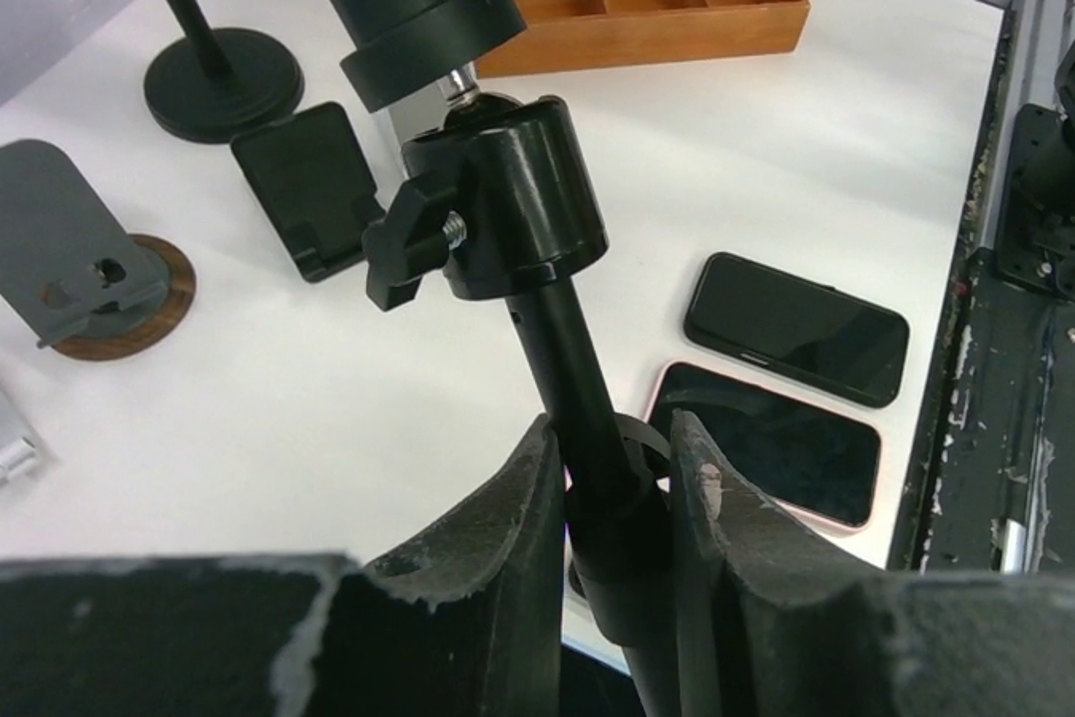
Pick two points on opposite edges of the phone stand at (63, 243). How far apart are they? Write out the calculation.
True size ≈ 7.4 cm
Edge pixels: (12, 305), (100, 200)
Size in the image = √((100 − 12)² + (305 − 200)²) = 137 px
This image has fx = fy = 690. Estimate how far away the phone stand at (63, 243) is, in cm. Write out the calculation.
Depth = focal length × true size ÷ size in the image = 690 × 7.4 ÷ 137 = 37.3 cm
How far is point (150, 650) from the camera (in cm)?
3.2
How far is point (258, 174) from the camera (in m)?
0.405
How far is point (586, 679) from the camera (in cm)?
35.9
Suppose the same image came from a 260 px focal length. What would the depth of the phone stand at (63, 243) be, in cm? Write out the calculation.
Depth = focal length × true size ÷ size in the image = 260 × 7.4 ÷ 137 = 14.0 cm
